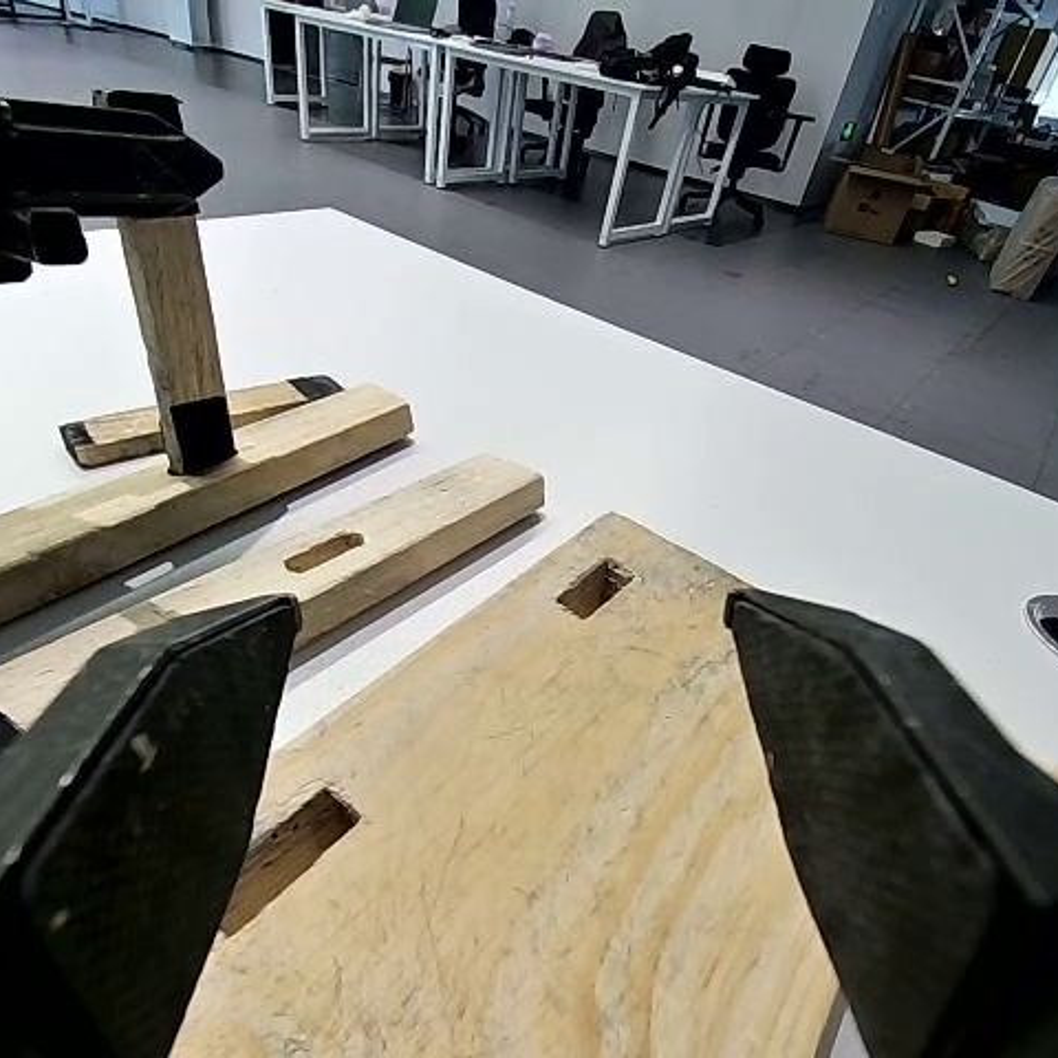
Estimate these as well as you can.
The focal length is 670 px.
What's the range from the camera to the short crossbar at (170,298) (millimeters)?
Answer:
242 mm.
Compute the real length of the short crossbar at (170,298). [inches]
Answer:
3.6 in.
